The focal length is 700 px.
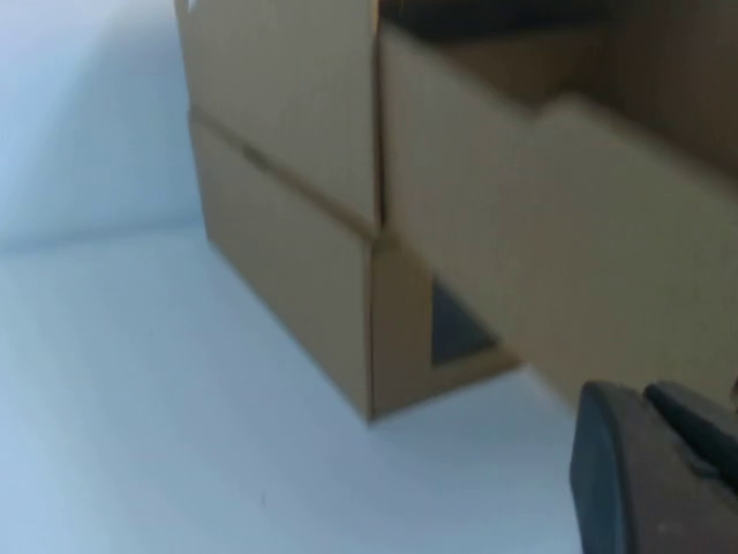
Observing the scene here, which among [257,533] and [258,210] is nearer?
[257,533]

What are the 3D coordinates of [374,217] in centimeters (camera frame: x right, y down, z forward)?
(0.1, -3.5, 37.4)

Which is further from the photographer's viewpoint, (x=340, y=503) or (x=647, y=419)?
(x=340, y=503)

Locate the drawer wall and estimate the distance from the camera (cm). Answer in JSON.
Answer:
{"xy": [554, 221], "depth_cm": 25.8}

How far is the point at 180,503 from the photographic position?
1.243 feet

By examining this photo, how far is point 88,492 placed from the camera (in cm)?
39.0

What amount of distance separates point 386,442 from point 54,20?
45.1cm

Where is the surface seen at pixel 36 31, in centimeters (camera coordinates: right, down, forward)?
(-27.9, -21.0, 58.9)

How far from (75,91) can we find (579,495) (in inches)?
24.42

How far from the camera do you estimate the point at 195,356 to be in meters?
0.51

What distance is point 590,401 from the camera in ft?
0.36

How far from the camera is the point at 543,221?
26.3cm

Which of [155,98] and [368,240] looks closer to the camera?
[368,240]

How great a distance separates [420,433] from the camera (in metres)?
0.42

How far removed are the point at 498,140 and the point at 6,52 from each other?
492mm

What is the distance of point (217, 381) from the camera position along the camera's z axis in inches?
18.76

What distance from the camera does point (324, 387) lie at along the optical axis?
465 mm

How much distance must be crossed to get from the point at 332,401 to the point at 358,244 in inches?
4.70
